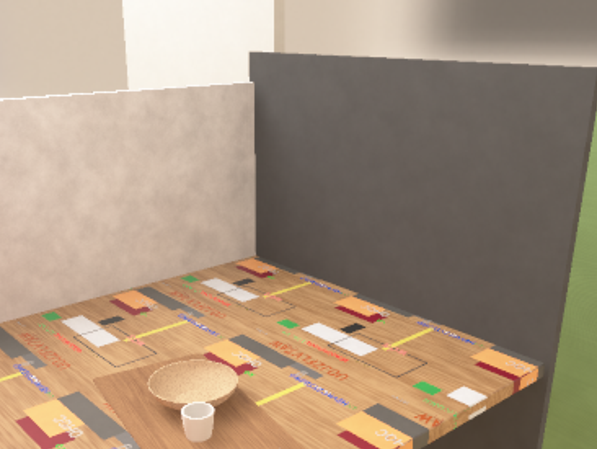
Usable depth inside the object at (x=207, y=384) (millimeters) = 37
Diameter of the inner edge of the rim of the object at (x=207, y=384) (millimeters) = 144
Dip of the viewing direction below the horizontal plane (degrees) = 16
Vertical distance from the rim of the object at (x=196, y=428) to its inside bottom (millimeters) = 36
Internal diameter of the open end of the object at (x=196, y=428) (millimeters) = 44
